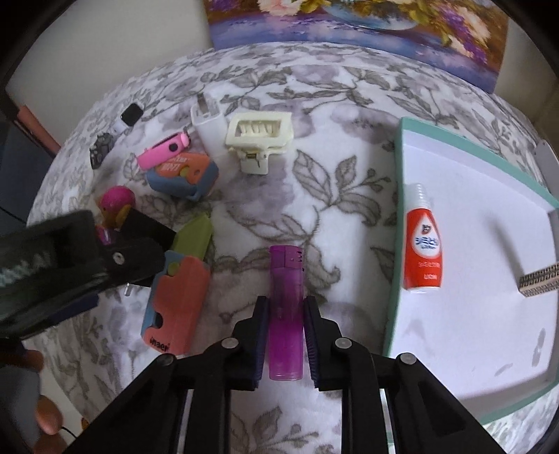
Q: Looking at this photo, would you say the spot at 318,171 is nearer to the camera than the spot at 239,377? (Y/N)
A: N
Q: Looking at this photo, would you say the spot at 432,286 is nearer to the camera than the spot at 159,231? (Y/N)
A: Y
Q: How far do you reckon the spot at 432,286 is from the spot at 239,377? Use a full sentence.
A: The direct distance between the spot at 432,286 and the spot at 239,377 works out to 11.2 cm.
